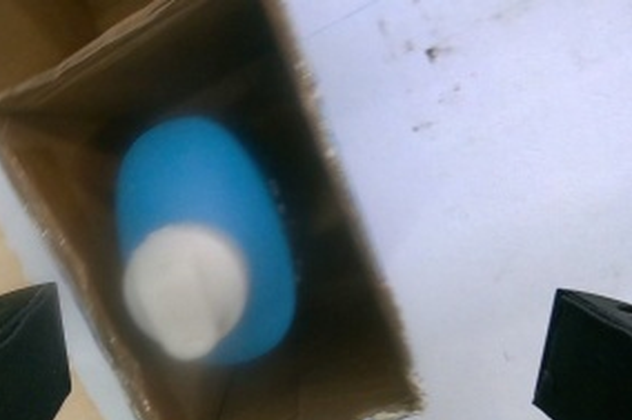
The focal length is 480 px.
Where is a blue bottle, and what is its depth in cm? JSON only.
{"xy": [210, 298], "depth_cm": 12.2}
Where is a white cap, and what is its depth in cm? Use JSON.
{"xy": [183, 274], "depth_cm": 12.1}
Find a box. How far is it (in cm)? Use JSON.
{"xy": [79, 70], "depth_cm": 14.9}
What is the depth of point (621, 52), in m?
0.267
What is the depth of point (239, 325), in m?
0.139
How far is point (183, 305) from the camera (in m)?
0.120
